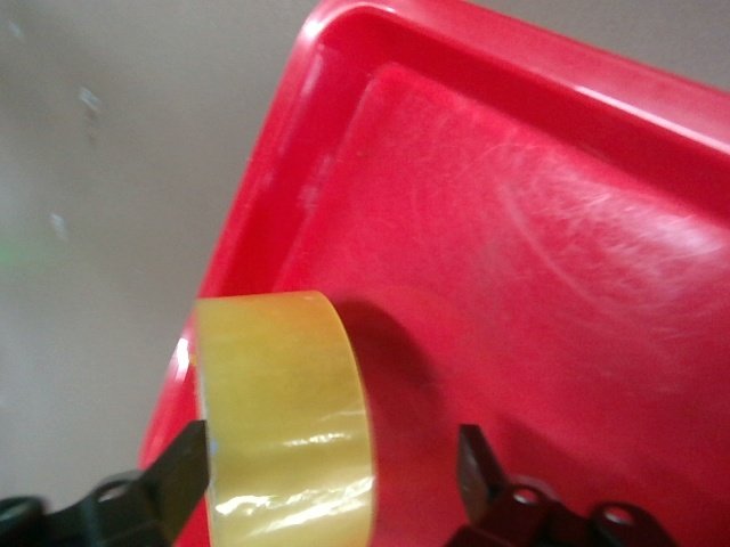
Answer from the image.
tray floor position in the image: x=513, y=228
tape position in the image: x=286, y=399
